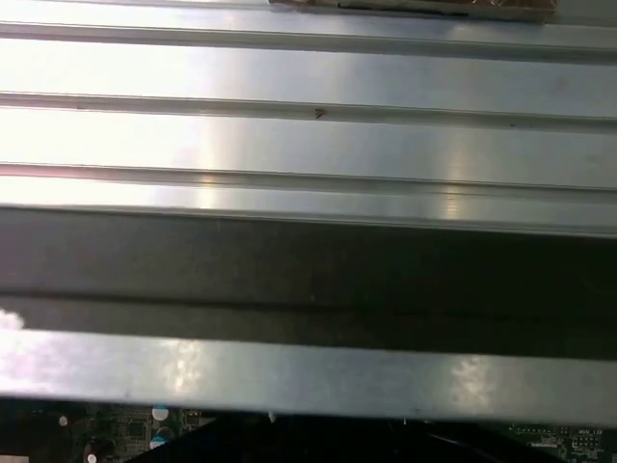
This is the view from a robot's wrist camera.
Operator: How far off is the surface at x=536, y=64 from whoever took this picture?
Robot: Somewhere near 22.0 cm.
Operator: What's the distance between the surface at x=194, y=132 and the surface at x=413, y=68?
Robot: ~13.2 cm
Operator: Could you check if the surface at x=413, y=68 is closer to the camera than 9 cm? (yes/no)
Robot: No.
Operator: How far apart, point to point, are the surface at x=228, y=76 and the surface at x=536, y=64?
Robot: Around 17.9 cm, point to point.
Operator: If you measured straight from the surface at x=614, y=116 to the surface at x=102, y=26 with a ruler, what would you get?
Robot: About 29.9 cm apart.
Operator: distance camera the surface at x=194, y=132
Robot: About 21.9 cm.
